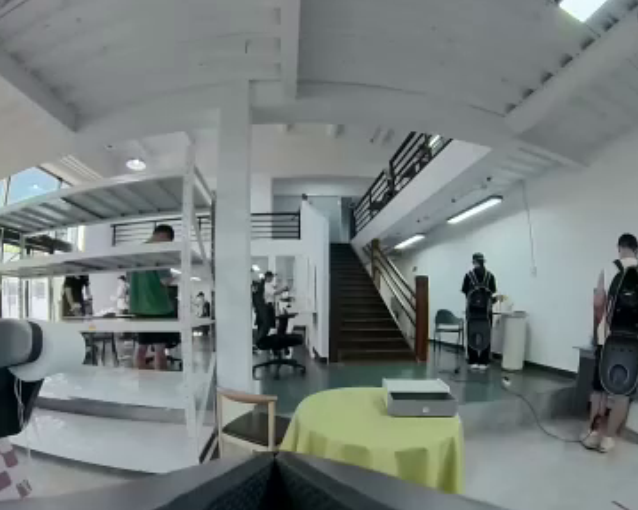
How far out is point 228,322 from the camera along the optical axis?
5.544ft

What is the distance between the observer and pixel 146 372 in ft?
5.459

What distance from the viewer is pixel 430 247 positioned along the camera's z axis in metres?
6.071

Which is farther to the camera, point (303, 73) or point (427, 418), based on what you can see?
point (303, 73)

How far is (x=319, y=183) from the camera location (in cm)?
897.7

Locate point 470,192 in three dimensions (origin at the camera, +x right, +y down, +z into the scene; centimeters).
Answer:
(239.0, -105.1, 417.8)

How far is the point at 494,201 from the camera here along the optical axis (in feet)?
11.484

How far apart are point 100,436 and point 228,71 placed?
9.861ft

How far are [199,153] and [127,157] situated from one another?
2184 millimetres

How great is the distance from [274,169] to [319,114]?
6.554m

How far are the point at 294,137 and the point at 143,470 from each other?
9.128 meters

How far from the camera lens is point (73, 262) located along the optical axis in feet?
4.286

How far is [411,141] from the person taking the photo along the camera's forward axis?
16.113 ft

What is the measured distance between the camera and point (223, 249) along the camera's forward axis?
1.782 m

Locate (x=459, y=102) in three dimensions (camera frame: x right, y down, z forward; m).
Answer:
(1.286, -1.430, 2.321)

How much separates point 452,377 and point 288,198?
7.391 m

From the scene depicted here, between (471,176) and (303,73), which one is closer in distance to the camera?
(303,73)

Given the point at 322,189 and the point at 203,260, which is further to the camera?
the point at 322,189

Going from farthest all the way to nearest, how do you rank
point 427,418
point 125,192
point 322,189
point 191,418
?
point 322,189, point 125,192, point 191,418, point 427,418

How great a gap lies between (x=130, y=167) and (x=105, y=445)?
7.677 metres

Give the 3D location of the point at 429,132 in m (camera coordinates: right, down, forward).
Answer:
(1.015, -1.148, 2.443)

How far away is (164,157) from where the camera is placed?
7.548 meters

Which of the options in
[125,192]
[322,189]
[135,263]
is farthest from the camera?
[322,189]
